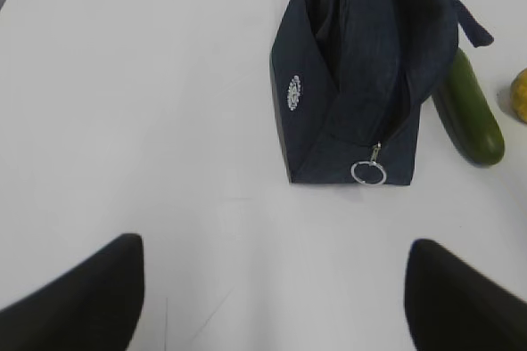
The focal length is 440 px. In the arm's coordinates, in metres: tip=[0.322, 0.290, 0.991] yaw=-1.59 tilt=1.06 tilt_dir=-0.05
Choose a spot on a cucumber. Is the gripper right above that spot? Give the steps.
Cucumber: pixel (468, 119)
Spot straight below the gripper: below the picture
Offset right in the picture: about 0.167 m
Offset up in the picture: about 0.193 m
Picture right, in the arm's axes = (cos(yaw), sin(yaw)) = (cos(-1.59), sin(-1.59)) = (-0.019, -1.000)
Picture up, in the arm's axes = (-sin(yaw), cos(yaw)) = (1.000, -0.019)
Move = offset right * picture right + offset up * picture up = 0.167 * (-0.019, -1.000) + 0.193 * (1.000, -0.019) = (0.190, -0.171) m
Goal = tip + move = (0.322, 0.290) + (0.190, -0.171) = (0.512, 0.119) m
Length of the move = sqrt(0.190^2 + (-0.171)^2) = 0.256 m
Lined up (within 0.02 m)? 0.256 >= 0.02, so no
